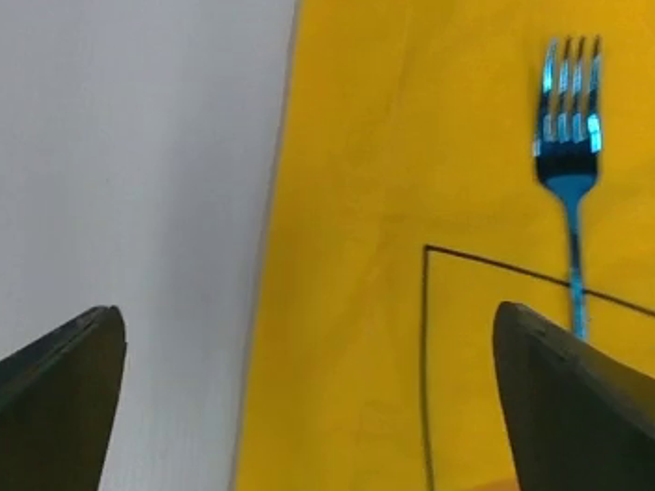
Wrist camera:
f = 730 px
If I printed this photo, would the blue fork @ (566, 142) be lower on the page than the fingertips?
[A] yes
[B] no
B

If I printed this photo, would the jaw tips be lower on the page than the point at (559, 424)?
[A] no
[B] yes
A

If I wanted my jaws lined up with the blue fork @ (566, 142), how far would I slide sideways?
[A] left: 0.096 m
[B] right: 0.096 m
B

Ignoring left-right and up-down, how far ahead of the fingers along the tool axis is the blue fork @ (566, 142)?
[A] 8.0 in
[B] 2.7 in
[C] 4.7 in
C

